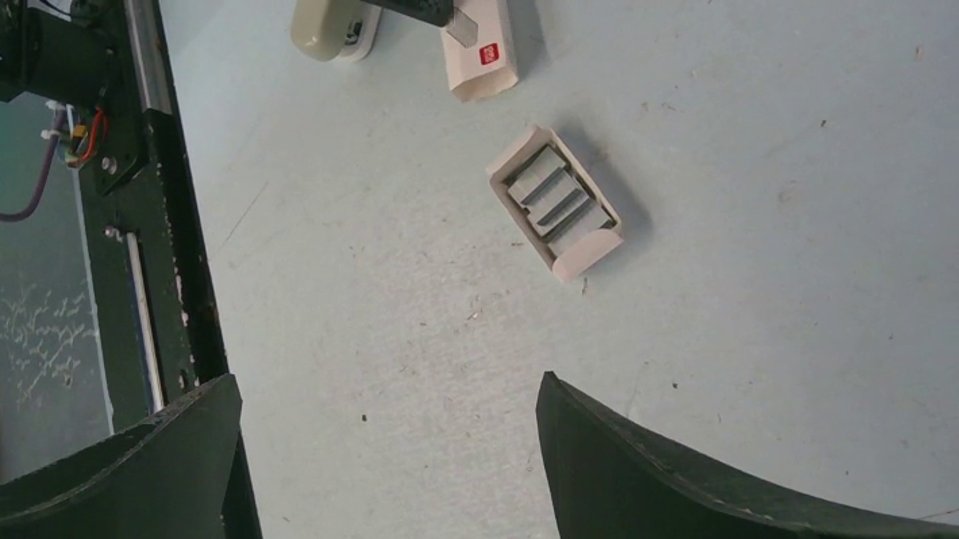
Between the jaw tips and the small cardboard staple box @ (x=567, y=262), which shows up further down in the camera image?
the jaw tips
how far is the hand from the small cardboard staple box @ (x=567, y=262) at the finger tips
12.1 centimeters
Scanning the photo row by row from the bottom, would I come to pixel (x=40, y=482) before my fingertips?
yes
